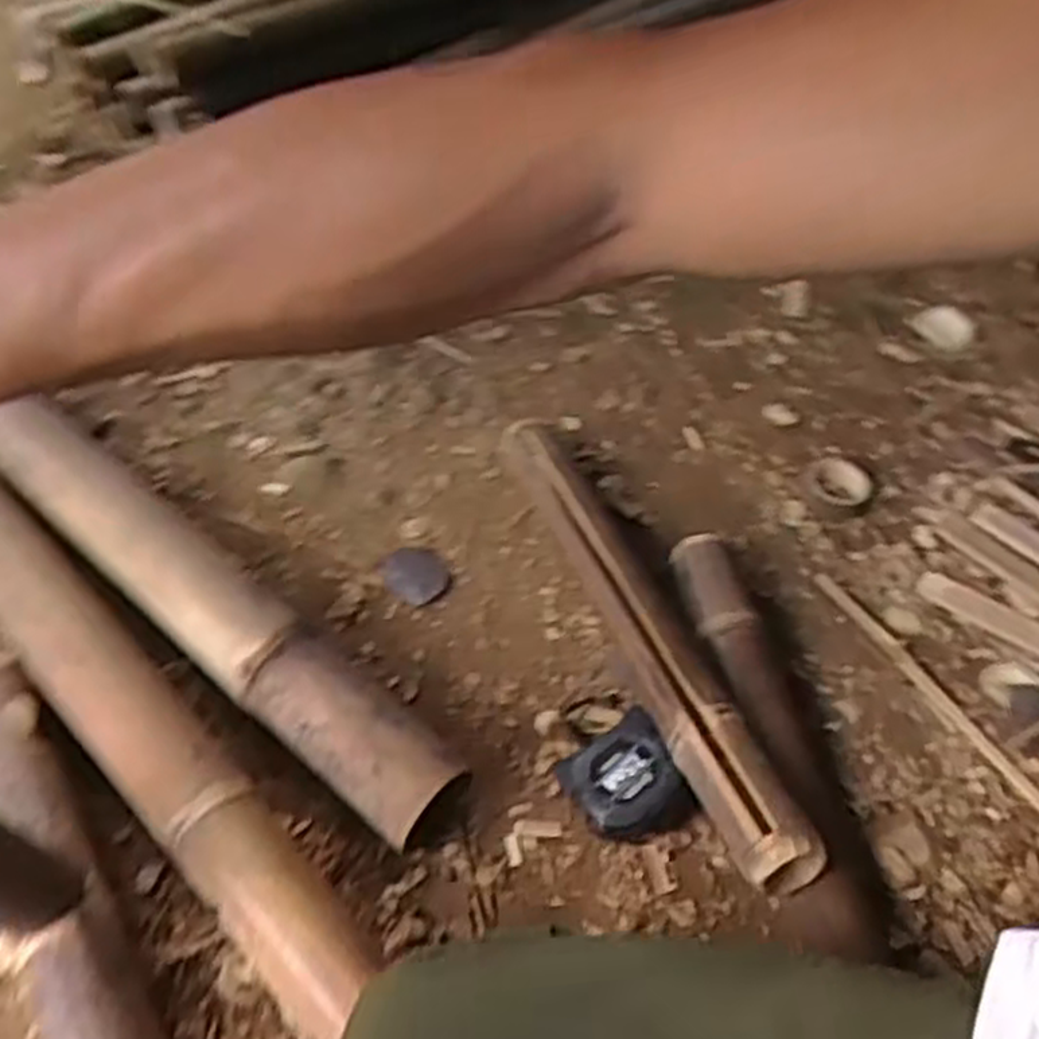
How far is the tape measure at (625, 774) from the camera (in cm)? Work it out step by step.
Opposite edges: (596, 737), (669, 831)
Actual span ≈ 8.7 cm
Span in the image = √((669 - 596)² + (831 - 737)²) = 119 px
Focal length ≈ 1040 px
Depth = focal length · actual span / span in the image = 1040 · 8.7 / 119 = 76.0 cm
